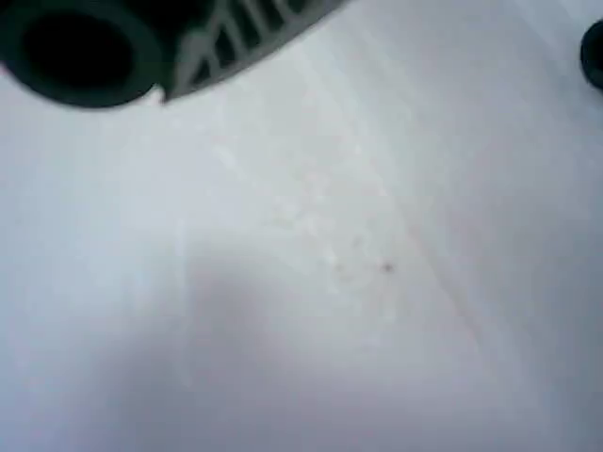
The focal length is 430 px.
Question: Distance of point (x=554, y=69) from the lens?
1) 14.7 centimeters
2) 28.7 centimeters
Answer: 1) 14.7 centimeters

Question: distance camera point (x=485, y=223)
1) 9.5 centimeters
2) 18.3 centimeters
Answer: 2) 18.3 centimeters

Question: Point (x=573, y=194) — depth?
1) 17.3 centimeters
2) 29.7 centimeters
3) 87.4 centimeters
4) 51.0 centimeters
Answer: 1) 17.3 centimeters

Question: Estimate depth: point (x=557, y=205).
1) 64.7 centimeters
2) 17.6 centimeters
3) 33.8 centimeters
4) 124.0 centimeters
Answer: 2) 17.6 centimeters

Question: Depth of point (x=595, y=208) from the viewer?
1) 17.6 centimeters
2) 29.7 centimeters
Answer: 1) 17.6 centimeters

